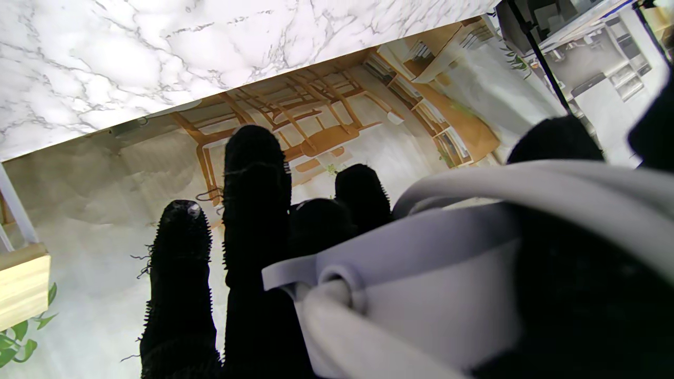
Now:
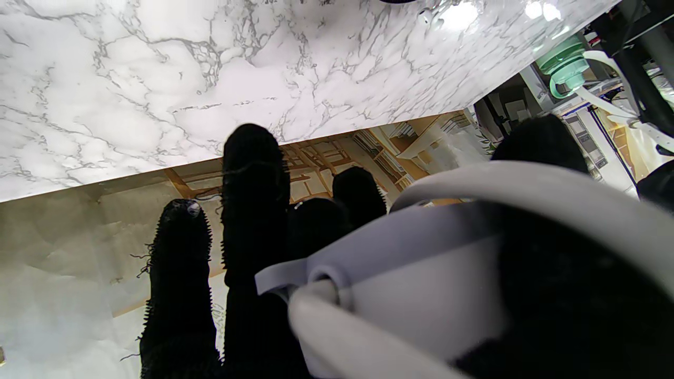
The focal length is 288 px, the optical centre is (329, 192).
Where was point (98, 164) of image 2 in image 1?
[106, 106]
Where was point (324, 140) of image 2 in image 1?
[333, 69]
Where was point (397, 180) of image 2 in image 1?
[413, 106]
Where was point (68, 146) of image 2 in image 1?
[72, 85]
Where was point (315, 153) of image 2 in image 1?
[324, 86]
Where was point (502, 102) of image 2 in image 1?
[530, 8]
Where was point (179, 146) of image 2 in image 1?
[181, 80]
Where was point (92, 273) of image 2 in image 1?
[128, 219]
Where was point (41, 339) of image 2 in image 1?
[97, 279]
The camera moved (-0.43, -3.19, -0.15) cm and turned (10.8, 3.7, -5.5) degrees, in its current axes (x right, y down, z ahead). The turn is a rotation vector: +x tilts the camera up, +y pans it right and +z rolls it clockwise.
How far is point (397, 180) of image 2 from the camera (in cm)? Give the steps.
Same point in image 1: (413, 106)
Lens distortion: small
Without the rotation = (413, 106) rotated by (-10.8, -3.7, 5.5) degrees = (396, 171)
Disparity in y = 171 − 180 = -9 px, too small to triangulate
Depth by eye ≈ 96.7 cm
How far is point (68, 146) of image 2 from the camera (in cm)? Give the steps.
Same point in image 1: (72, 85)
Lens distortion: small
Without the rotation = (72, 85) rotated by (-10.8, -3.7, 5.5) degrees = (63, 114)
Disparity in y = 114 − 146 = -32 px
Pixels from centre = 114 − 192 = -78 px
Depth = (focal length × move down − pixels from centre × move ahead) / disparity = (288 × (-3.19) − (-78) × (-0.15)) / (-32) = (-918.72 − 11.7) / (-32) = -930.42 / (-32) = 29.1 cm
